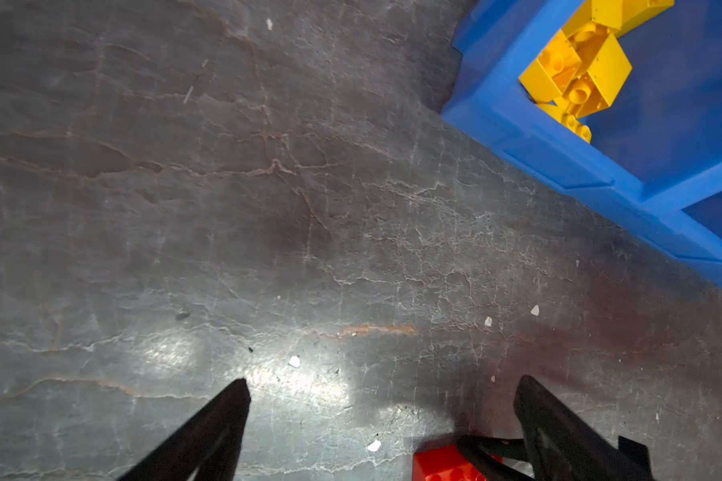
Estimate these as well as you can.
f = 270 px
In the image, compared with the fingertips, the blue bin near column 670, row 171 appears higher.
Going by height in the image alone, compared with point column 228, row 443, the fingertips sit higher.
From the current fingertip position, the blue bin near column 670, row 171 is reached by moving 18.1 cm right, 4.7 cm up and 10.4 cm forward.
